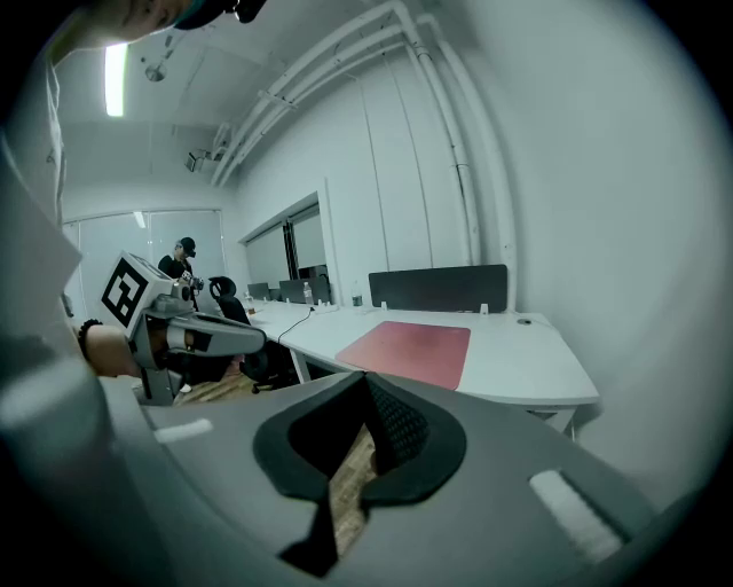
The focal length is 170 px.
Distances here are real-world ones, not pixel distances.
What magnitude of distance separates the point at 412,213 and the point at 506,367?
3.051ft

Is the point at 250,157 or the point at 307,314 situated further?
the point at 250,157

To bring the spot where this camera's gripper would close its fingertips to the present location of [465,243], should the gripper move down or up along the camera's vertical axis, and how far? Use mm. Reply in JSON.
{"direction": "up", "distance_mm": 297}

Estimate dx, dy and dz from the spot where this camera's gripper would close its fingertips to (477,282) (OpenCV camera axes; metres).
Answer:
(0.556, -0.096, 0.674)

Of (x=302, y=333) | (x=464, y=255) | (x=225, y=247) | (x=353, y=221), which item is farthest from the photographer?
(x=225, y=247)

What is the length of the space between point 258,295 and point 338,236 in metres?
1.70

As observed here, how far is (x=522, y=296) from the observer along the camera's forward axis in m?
0.73

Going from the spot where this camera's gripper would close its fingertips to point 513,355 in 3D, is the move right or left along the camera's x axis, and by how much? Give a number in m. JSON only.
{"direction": "right", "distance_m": 0.475}

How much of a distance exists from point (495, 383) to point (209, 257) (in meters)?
3.44

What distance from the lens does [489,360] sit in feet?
1.50

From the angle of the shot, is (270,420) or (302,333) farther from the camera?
(302,333)

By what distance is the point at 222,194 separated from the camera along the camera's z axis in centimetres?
217.5

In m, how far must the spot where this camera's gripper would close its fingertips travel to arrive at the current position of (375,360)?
0.51

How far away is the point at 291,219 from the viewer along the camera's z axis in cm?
185.1

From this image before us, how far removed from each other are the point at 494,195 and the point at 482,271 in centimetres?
42.2

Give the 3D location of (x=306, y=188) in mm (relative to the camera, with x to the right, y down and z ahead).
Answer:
(-561, -950, 1423)

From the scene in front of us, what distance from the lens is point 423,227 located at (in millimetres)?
989

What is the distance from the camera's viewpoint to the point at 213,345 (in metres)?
0.14

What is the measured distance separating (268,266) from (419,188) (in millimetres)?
2223

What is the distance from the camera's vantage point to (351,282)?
136.5 cm

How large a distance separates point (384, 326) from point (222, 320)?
2.445 ft

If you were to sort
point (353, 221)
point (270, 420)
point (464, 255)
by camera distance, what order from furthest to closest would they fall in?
point (353, 221) > point (464, 255) > point (270, 420)

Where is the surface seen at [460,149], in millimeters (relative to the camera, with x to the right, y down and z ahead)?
(501, -756, 705)

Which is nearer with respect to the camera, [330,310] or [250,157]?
[330,310]

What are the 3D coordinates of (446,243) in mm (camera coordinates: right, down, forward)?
(459, -276, 938)

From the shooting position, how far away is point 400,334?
0.75 metres

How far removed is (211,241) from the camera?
7.081ft
